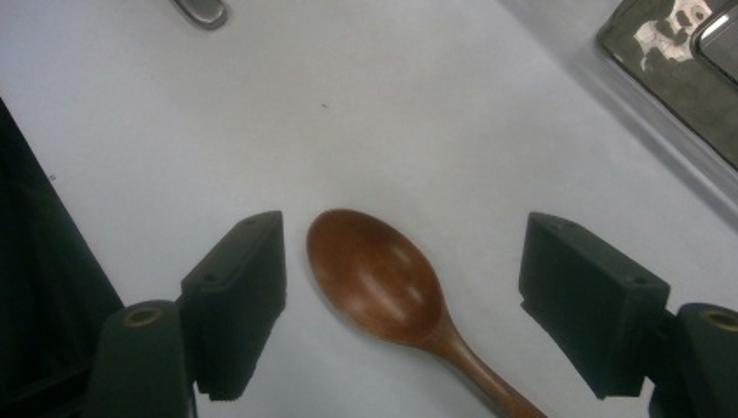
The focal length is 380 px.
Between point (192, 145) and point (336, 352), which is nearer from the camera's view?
point (336, 352)

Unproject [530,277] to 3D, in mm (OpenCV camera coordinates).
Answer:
(41, 17, 95)

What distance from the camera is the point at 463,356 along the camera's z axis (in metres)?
0.150

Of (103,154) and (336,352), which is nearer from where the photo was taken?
(336,352)

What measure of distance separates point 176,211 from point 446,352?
0.448 feet

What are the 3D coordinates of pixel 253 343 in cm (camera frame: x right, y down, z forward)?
(-2.4, 2.8, 7.9)

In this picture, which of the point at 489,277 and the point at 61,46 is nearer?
the point at 489,277

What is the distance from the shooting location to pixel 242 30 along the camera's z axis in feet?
0.660

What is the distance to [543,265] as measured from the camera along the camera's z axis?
0.089 meters

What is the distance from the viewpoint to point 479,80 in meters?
0.192

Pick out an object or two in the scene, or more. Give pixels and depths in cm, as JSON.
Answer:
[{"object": "wooden spoon", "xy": [383, 279], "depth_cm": 15.1}]

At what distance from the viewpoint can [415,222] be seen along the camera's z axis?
176 millimetres

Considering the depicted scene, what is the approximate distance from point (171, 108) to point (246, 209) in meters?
0.068

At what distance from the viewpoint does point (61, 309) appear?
0.596 ft

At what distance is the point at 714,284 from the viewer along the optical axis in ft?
0.548

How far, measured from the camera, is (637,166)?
180mm

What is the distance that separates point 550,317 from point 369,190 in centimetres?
10.7

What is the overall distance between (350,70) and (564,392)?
0.179m
